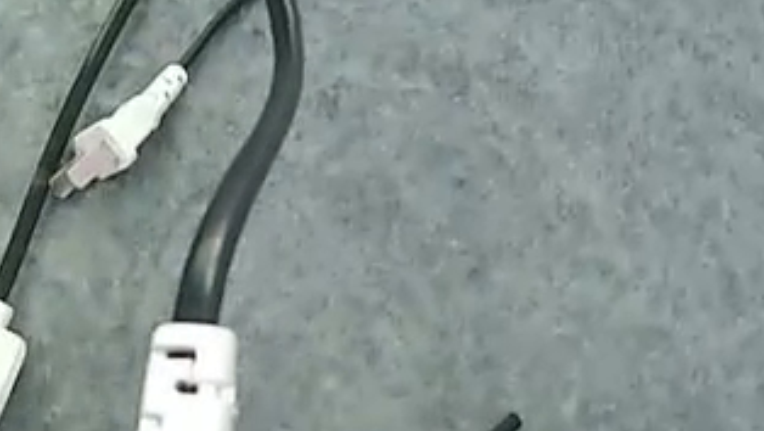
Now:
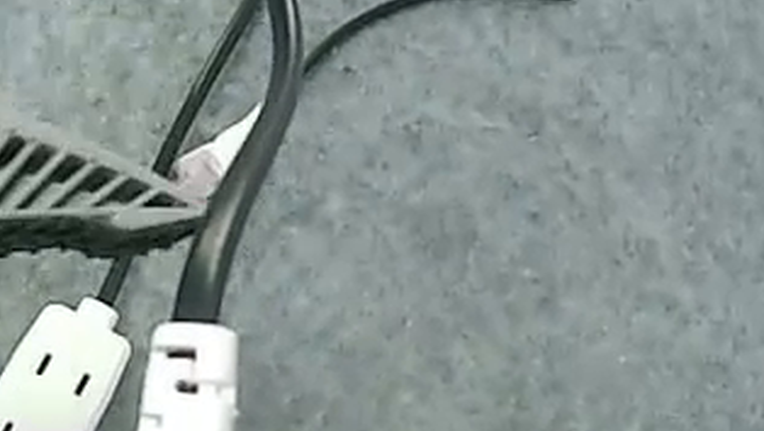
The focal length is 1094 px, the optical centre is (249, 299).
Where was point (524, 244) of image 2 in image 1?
[451, 213]
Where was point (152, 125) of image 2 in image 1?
[45, 100]
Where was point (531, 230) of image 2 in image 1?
[458, 197]
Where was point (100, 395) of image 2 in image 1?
out of view
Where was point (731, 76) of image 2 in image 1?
[665, 25]
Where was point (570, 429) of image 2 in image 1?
[504, 408]
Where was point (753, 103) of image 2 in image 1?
[688, 53]
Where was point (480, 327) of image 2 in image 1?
[407, 304]
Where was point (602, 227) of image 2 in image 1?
[533, 191]
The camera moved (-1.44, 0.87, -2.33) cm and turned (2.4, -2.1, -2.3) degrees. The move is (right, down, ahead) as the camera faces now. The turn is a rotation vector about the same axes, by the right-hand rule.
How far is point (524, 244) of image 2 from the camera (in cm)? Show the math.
Match in image 1: (451, 213)
Lens distortion: small
Without the rotation = (451, 213) rotated by (-2.4, 2.1, 2.3) degrees = (495, 268)
Disparity in x = 495 - 524 = -29 px
Pixels from centre = 495 - 249 = 246 px
Depth = (focal length * move right - pixels from centre * move ahead) / disparity = (1094 * (-1.44) - 246 * (-2.33)) / (-29) = (-1575.36 - (-573.18)) / (-29) = -1002.18 / (-29) = 34.6 cm
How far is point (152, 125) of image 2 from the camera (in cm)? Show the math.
Match in image 1: (45, 100)
Lens distortion: small
Without the rotation = (45, 100) rotated by (-2.4, 2.1, 2.3) degrees = (95, 141)
Disparity in x = 95 - 152 = -57 px
Pixels from centre = 95 - 249 = -154 px
Depth = (focal length * move right - pixels from centre * move ahead) / disparity = (1094 * (-1.44) - (-154) * (-2.33)) / (-57) = (-1575.36 - 358.82) / (-57) = -1934.18 / (-57) = 33.9 cm
